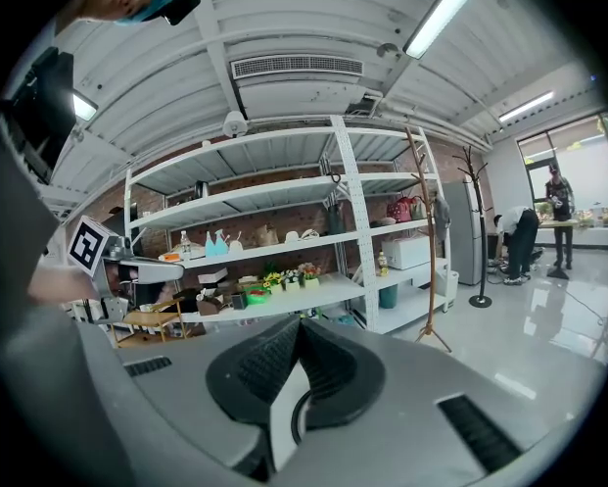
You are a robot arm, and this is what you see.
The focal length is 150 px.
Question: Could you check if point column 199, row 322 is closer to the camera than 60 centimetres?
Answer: no

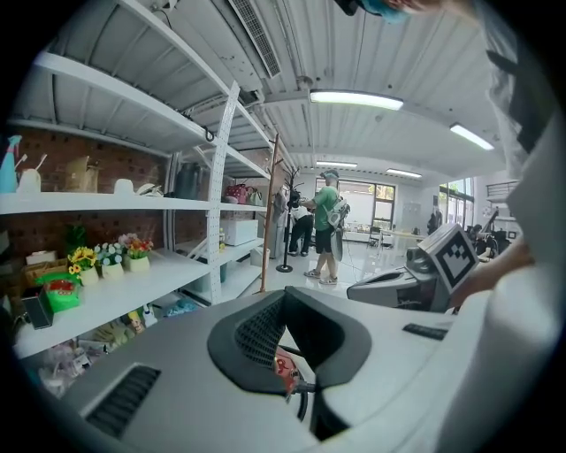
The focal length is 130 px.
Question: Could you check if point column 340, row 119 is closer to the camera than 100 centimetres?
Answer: no

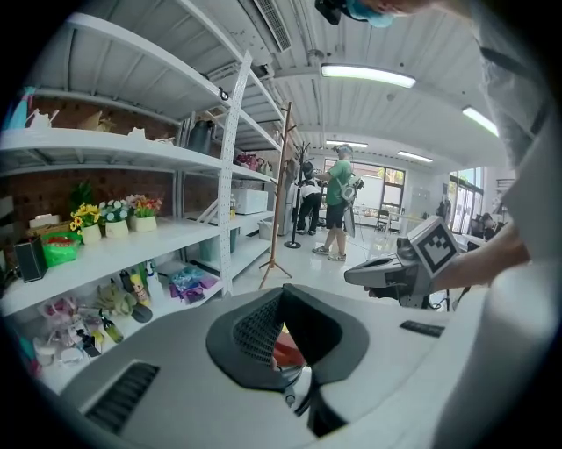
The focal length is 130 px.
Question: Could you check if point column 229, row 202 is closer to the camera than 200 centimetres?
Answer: yes

